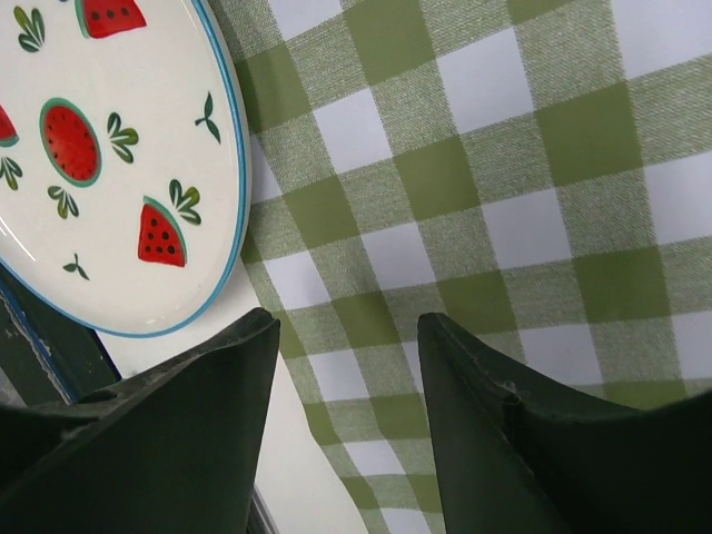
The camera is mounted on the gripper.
Is the gripper pointing at the cloth at pixel (493, 164) tightly enough, meaning within 0.03 metres?
A) Yes
B) No
Answer:
B) No
From the jaws, how far left or right is the plate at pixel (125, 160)?
A) 0.102 metres left
B) 0.102 metres right
Answer:
A) 0.102 metres left
Distance from the jaw tips to the plate along the approach axis?
A) 0.081 metres
B) 0.047 metres
C) 0.244 metres
D) 0.141 metres
Answer:
A) 0.081 metres
Determine if the end effector, advanced 0.02 metres along its pointing direction, would still be short of the cloth at pixel (493, 164).
A) No
B) Yes
Answer:
B) Yes
